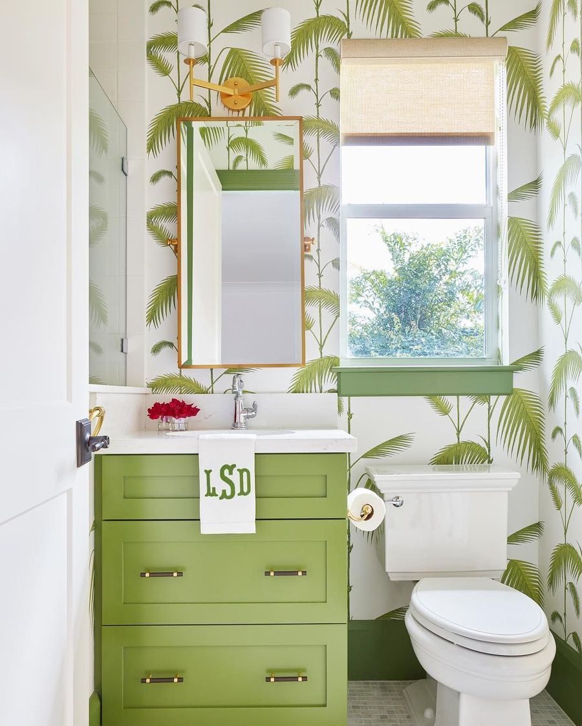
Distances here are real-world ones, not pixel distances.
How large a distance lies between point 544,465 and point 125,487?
154 cm

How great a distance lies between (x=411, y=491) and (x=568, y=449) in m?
0.58

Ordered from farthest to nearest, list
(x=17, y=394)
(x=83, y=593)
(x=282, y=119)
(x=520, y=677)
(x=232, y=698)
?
1. (x=282, y=119)
2. (x=232, y=698)
3. (x=520, y=677)
4. (x=83, y=593)
5. (x=17, y=394)

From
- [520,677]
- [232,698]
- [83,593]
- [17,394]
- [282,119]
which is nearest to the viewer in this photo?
[17,394]

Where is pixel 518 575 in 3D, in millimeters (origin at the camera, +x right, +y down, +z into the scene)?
(884, 826, 2182)

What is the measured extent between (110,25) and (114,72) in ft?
0.55

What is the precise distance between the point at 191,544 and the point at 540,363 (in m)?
1.46

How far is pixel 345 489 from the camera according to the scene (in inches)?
66.4

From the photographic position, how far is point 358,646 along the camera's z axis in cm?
213

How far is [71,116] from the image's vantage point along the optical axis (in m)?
1.03

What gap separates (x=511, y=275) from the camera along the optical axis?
7.21ft

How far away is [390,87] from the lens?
2188 millimetres

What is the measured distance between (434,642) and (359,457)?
77 cm

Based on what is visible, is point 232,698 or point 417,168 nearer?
point 232,698

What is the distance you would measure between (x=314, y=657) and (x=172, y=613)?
437 millimetres

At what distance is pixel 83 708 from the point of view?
3.64 ft

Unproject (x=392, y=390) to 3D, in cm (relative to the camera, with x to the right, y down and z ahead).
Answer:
(39, 11, 216)

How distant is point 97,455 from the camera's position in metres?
1.68

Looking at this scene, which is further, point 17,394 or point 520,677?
point 520,677

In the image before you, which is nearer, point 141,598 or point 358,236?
point 141,598

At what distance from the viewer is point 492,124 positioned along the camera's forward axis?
221cm

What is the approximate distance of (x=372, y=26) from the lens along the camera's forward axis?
2191 millimetres

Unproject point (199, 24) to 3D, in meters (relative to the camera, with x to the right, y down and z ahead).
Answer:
(-0.33, -1.23, 2.04)
